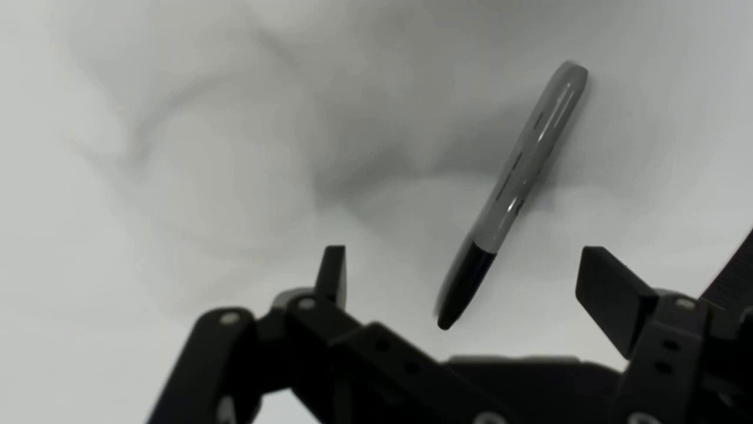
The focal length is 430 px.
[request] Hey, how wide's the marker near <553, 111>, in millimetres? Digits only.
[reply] 15
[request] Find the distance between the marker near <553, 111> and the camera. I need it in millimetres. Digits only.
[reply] 182
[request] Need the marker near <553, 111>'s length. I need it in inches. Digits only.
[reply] 5.4
